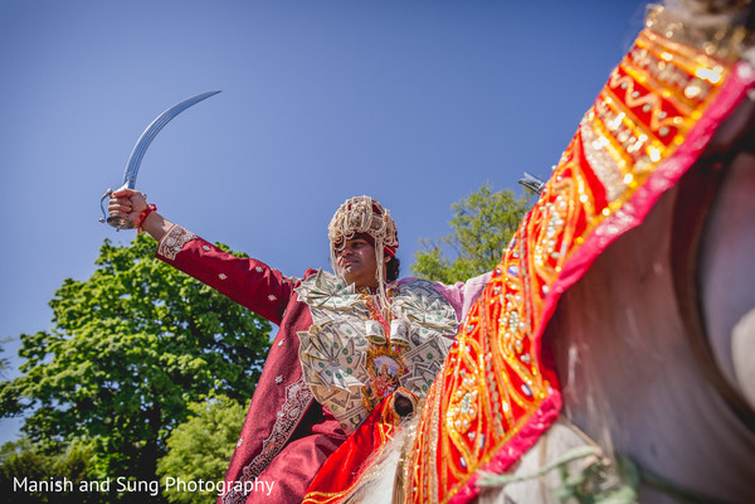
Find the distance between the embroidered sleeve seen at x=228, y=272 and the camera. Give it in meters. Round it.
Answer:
1.71
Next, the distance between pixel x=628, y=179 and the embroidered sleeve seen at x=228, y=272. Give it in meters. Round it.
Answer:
1.33
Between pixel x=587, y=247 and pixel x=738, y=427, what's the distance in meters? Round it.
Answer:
0.26
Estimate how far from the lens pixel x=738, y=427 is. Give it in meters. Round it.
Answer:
0.62
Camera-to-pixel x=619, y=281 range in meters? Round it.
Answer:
0.68
